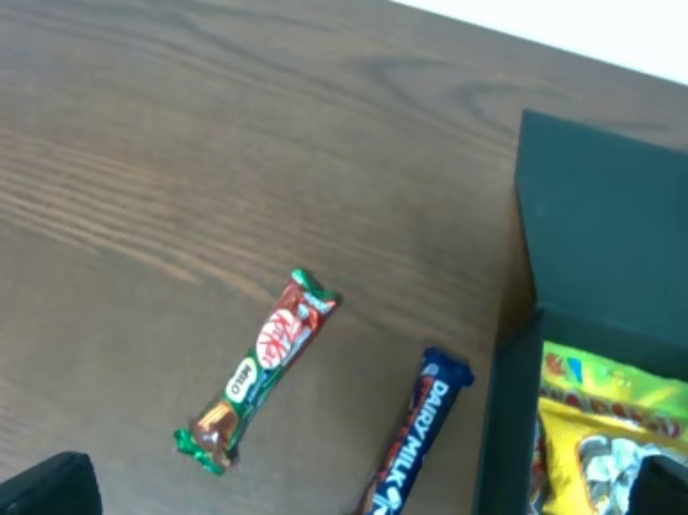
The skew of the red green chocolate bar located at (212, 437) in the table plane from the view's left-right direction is 59 deg.
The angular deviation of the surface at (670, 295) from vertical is 60 deg.
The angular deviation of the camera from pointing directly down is 29 deg.
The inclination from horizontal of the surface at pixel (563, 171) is 0 deg.
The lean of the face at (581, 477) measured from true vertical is 82 deg.
